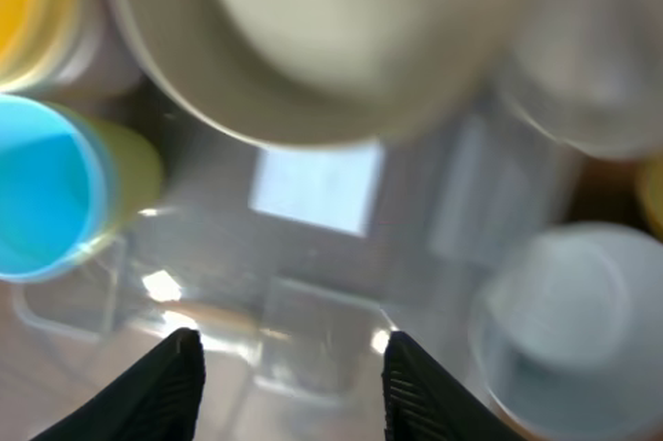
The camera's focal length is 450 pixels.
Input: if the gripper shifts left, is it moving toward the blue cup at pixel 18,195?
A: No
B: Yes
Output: B
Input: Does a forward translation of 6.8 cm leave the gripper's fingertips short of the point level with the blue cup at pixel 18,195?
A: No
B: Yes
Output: B
